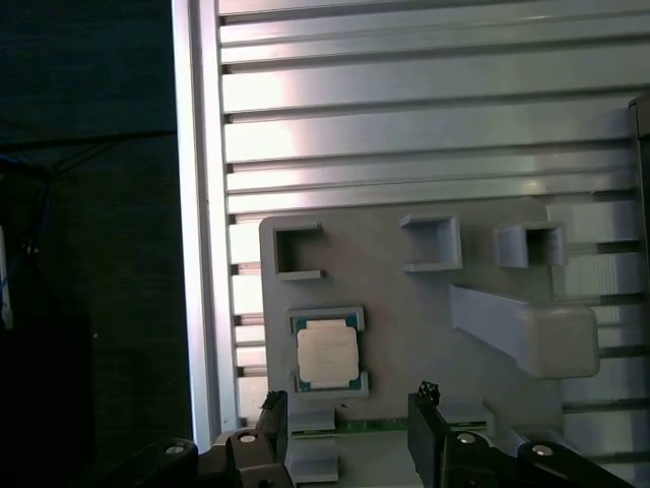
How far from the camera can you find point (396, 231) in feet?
0.998

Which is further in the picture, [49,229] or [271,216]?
[49,229]

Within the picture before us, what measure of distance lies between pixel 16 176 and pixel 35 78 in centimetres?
32.1

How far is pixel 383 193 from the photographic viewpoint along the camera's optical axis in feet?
1.023

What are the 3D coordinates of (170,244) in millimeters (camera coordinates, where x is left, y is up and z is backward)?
(447, 15, -1169)

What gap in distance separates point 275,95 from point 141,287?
1.015 metres

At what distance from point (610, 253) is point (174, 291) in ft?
3.563

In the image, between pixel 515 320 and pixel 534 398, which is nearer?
pixel 515 320

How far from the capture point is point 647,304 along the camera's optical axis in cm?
29.6

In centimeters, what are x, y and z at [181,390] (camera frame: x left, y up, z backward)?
(41.0, -40.7, -115.2)

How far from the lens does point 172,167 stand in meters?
1.170

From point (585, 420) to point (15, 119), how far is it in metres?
1.555

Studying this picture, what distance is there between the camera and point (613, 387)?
30.1 cm

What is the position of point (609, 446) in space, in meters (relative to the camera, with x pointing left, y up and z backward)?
(-0.216, -0.149, -0.301)

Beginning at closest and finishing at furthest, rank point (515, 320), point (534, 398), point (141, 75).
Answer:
1. point (515, 320)
2. point (534, 398)
3. point (141, 75)

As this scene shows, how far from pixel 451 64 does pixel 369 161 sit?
0.099 meters

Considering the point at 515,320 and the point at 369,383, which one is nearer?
the point at 515,320

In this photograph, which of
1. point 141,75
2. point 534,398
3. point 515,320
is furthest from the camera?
point 141,75

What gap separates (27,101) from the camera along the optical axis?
1.216 metres

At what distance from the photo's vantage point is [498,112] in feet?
1.012

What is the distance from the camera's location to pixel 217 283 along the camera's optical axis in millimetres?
316

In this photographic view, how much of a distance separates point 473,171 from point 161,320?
106.9cm

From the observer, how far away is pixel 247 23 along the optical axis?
0.320 metres
